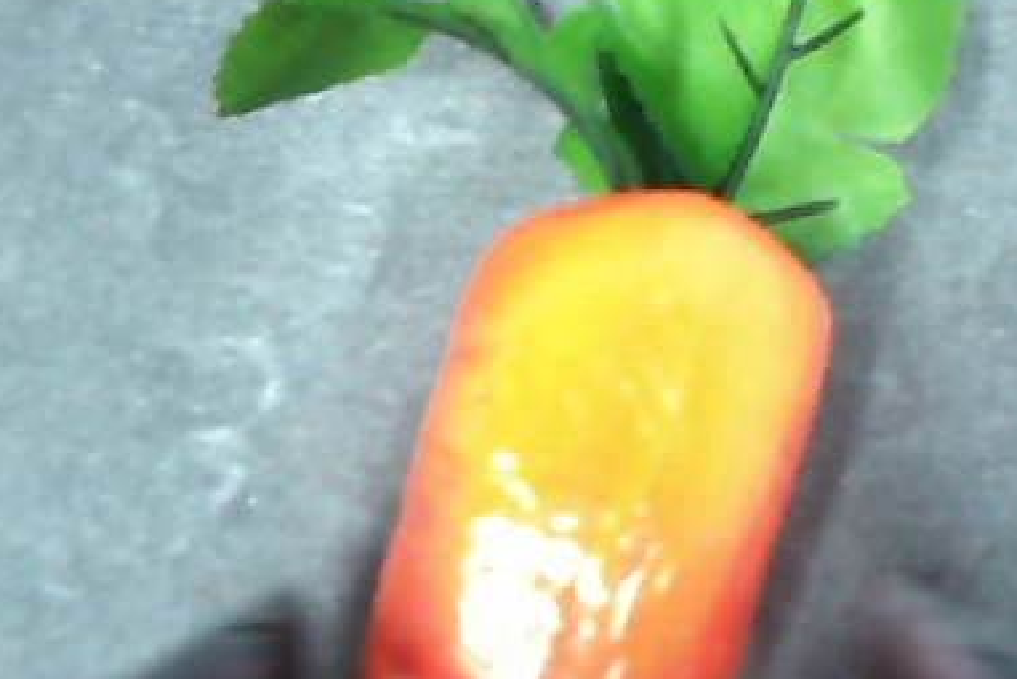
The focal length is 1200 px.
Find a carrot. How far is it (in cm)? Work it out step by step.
Position in the image: (626, 387)
Edge pixels: (382, 579), (733, 678)
Span in the image = sqrt((733 - 382)^2 + (678 - 579)^2) = 365 px
True span ≈ 3.5 cm
Depth = focal length * true span / span in the image = 1200 * 3.5 / 365 = 11.5 cm
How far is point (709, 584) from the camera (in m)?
0.11
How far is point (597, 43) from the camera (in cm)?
12.8
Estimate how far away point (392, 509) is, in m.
0.15
